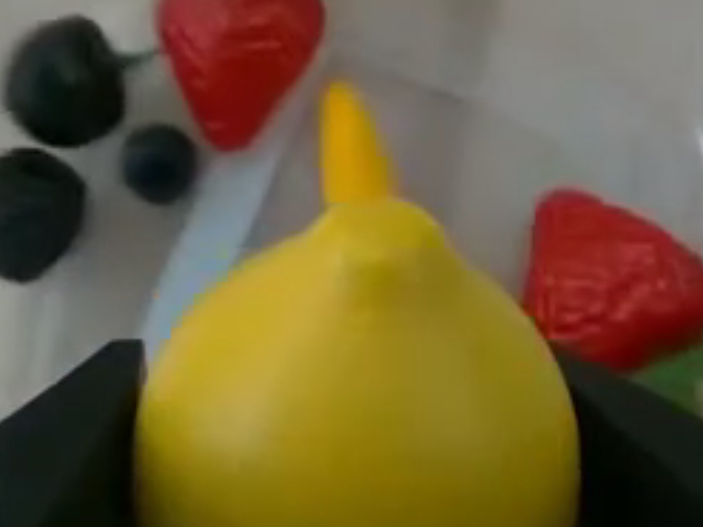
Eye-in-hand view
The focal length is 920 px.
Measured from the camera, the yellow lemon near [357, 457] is 0.07 metres away.
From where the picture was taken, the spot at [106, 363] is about 0.10 metres away.
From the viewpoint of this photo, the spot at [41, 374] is 0.20 metres away.
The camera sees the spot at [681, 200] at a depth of 0.19 metres.
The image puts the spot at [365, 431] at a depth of 0.07 metres.
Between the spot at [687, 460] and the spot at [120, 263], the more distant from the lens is the spot at [120, 263].
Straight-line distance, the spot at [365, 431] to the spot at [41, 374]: 0.14 metres.
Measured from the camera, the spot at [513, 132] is 0.19 metres away.
